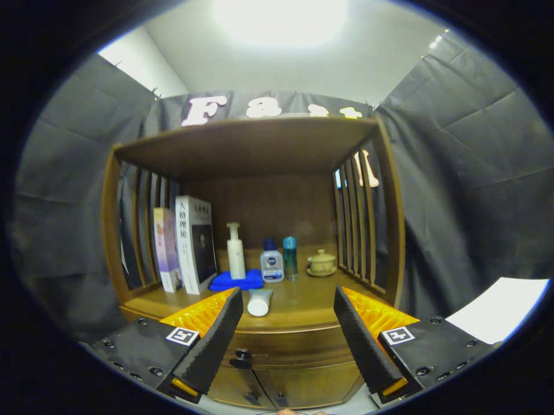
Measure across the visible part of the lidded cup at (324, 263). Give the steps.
True size ~ 8.1 cm
Endpoints: (307, 263), (336, 263)
Apparent size = 336 - 307 = 29 px
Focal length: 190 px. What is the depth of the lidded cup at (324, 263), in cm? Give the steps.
Depth = focal length * true size / apparent size = 190 * 8.1 / 29 = 53.1 cm
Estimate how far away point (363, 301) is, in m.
0.11
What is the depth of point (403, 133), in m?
1.05
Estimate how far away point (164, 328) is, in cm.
6.1
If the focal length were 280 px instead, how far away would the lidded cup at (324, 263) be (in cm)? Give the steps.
Depth = focal length * true size / apparent size = 280 * 8.1 / 29 = 78.2 cm
